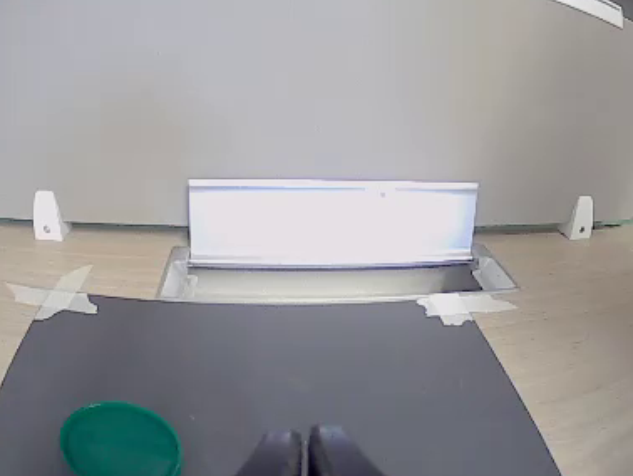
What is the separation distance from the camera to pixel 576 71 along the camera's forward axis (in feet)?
1.56

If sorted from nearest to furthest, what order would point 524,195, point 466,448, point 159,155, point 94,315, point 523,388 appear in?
point 466,448
point 523,388
point 94,315
point 159,155
point 524,195

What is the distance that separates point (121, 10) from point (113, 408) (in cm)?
38.1

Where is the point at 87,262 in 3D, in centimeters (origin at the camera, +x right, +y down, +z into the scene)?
(-24.0, 3.2, 44.3)

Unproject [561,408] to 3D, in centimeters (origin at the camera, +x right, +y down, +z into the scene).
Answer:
(18.2, 13.6, 27.6)

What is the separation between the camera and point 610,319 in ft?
1.24

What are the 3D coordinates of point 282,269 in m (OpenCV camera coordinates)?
(-0.037, 0.033, 0.514)

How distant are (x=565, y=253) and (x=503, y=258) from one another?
0.10 metres

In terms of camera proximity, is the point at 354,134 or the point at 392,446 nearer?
the point at 392,446

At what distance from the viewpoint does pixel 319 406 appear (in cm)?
29.8

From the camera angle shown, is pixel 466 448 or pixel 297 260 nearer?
pixel 466 448

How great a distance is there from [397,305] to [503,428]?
17.6cm

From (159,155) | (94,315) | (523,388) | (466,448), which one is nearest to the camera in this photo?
(466,448)

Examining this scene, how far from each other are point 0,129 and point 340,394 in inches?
18.90

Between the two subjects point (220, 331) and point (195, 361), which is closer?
point (195, 361)

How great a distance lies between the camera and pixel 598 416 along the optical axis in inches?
10.01

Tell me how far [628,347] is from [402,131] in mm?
349

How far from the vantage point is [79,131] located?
0.45 metres

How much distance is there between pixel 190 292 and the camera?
440 millimetres

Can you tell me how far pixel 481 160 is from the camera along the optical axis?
0.51 metres

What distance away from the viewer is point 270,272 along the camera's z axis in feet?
1.66

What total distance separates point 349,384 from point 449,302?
5.90 inches

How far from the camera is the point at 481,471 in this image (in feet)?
0.76
